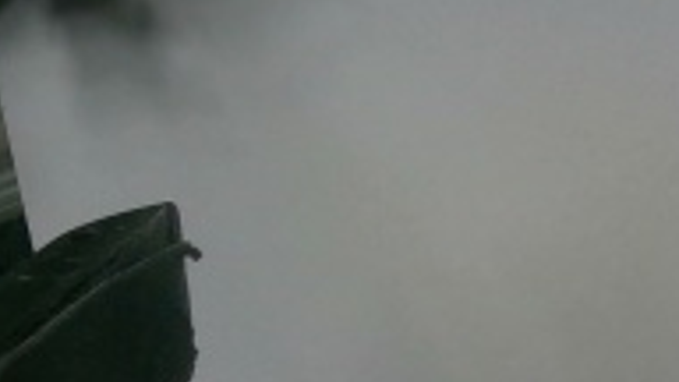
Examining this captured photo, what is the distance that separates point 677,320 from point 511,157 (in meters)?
0.088

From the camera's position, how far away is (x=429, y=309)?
9.34 inches

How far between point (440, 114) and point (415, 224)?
0.056 m

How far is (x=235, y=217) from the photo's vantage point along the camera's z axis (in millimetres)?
287

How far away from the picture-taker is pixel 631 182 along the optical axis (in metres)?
0.252

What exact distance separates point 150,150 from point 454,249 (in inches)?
5.43

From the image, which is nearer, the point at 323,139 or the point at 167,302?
the point at 167,302

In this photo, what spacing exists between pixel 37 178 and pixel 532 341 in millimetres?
210

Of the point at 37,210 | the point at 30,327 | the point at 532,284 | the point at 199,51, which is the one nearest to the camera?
the point at 30,327

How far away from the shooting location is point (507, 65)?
313 millimetres

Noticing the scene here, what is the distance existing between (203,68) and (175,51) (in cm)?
2.3

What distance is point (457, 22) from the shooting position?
0.342 m

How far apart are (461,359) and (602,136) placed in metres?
0.104

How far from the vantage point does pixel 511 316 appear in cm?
22.8

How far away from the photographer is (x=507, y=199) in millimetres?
261

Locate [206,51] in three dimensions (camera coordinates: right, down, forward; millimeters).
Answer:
(-58, -64, 367)

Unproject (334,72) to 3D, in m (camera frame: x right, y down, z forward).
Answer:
(-0.001, -0.051, 0.335)

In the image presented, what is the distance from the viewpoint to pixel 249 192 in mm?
295

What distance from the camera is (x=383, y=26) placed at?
35.1 cm

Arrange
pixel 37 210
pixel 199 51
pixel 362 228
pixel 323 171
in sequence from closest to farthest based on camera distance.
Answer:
pixel 362 228 → pixel 323 171 → pixel 37 210 → pixel 199 51

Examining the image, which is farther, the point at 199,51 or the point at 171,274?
the point at 199,51

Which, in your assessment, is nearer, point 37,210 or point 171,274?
point 171,274

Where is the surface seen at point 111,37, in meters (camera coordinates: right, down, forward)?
(-0.106, -0.074, 0.394)
